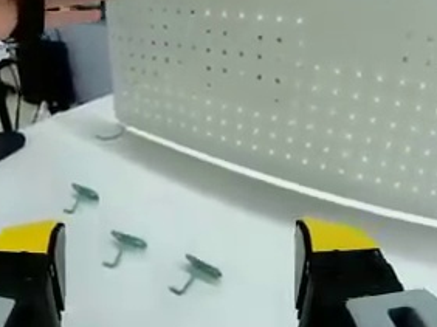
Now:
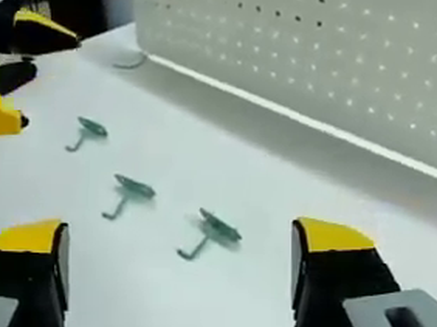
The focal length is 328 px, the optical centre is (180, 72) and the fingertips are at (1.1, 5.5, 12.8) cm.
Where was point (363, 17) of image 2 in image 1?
[316, 77]
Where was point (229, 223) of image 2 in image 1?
[211, 264]
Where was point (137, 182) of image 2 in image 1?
[130, 236]
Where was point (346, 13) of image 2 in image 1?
[300, 69]
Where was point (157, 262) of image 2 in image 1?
[151, 301]
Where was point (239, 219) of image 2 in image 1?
[219, 261]
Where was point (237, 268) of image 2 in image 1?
[221, 300]
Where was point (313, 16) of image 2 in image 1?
[273, 75]
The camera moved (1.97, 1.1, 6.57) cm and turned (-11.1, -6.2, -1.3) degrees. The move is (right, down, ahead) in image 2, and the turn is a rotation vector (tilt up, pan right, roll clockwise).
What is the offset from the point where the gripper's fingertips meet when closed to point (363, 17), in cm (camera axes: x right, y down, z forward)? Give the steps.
In image 1: (316, 77)
Lens distortion: too large to triangulate
Depth by eye ≈ 28.0 cm
Right of the camera ≈ 17.8 cm
Down from the camera ≈ -5.3 cm
From the fingertips = (right, down, depth) - fingertips = (17.8, -5.3, 28.0) - (1.1, 5.5, 12.8) = (16.7, -10.8, 15.2) cm
Would closing now pinch that exact spot? no
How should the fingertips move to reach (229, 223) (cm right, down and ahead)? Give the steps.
In image 1: (211, 264)
Lens distortion: too large to triangulate
Depth by eye ≈ 26.0 cm
Right of the camera ≈ 4.3 cm
Down from the camera ≈ 13.1 cm
From the fingertips = (right, down, depth) - fingertips = (4.3, 13.1, 26.0) - (1.1, 5.5, 12.8) = (3.2, 7.6, 13.2) cm
Would closing now pinch that exact spot? no
